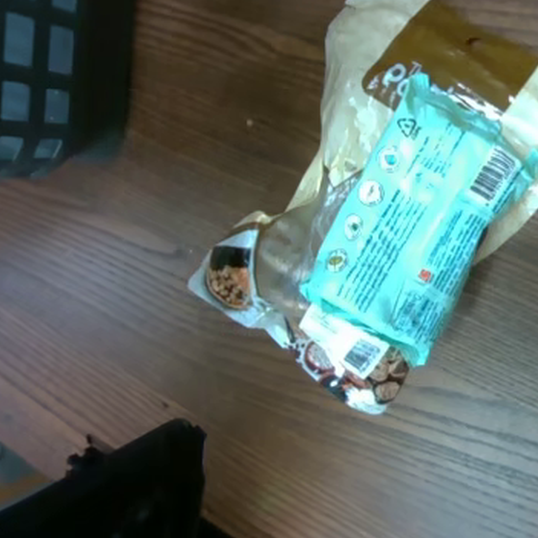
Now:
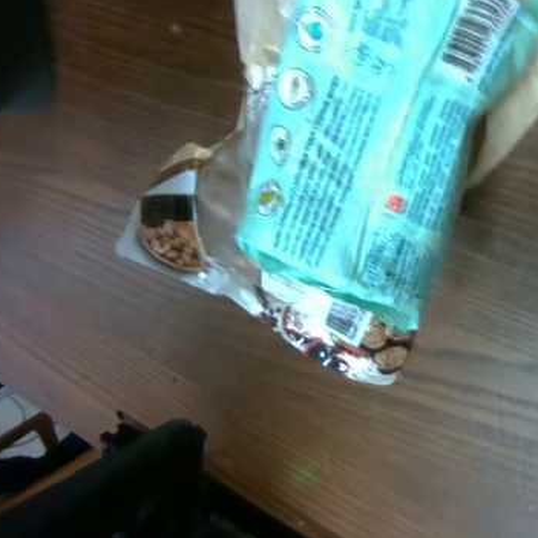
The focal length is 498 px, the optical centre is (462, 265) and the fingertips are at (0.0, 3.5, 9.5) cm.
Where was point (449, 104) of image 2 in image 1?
[473, 217]
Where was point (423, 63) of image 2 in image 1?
[458, 189]
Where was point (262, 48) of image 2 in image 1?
[344, 160]
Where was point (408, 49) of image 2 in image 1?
[449, 180]
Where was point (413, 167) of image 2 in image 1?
[442, 253]
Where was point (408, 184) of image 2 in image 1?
[436, 263]
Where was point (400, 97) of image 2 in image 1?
[440, 208]
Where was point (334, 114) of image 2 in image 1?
[394, 212]
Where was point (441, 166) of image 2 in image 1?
[463, 254]
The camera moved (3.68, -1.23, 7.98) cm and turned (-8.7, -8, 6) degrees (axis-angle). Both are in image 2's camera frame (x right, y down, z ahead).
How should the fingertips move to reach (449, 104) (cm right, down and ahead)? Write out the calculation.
Same point in image 1: (473, 217)
Lens distortion: small
Without the rotation = (473, 217) rotated by (8.7, 8, -6) degrees = (535, 133)
Parallax in x = 535 - 449 = 86 px
Pixels from centre = 535 - 462 = 73 px
Depth = (focal length × move right - pixels from centre × move ahead) / parallax = (498 × 3.68 - 73 × 7.98) / 86 = (1832.64 - 582.54) / 86 = 1250.1 / 86 = 14.5 cm
Right of the camera = (x - centre x) × depth / focal length = (449 - 462) × 14.5 / 498 = -0.4 cm
Down from the camera = (y - centre y) × depth / focal length = (104 - 265) × 14.5 / 498 = -4.7 cm
Offset = (right, down, depth) - fingertips = (-0.4, -4.7, 14.5) - (0.0, 3.5, 9.5) = (-0.4, -8.2, 5.0) cm
Between the fingers? no
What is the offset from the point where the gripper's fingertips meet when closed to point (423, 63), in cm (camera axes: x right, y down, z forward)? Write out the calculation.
Same point in image 1: (458, 189)
Lens distortion: small
Without the rotation = (458, 189) rotated by (8.7, 8, -6) degrees = (517, 105)
Parallax in x = 517 - 423 = 94 px
Pixels from centre = 517 - 462 = 55 px
Depth = (focal length × move right - pixels from centre × move ahead) / parallax = (498 × 3.68 - 55 × 7.98) / 94 = (1832.64 - 438.9) / 94 = 1393.74 / 94 = 14.8 cm
Right of the camera = (x - centre x) × depth / focal length = (423 - 462) × 14.8 / 498 = -1.2 cm
Down from the camera = (y - centre y) × depth / focal length = (63 - 265) × 14.8 / 498 = -6.0 cm
Offset = (right, down, depth) - fingertips = (-1.2, -6.0, 14.8) - (0.0, 3.5, 9.5) = (-1.2, -9.5, 5.3) cm
Between the fingers? no
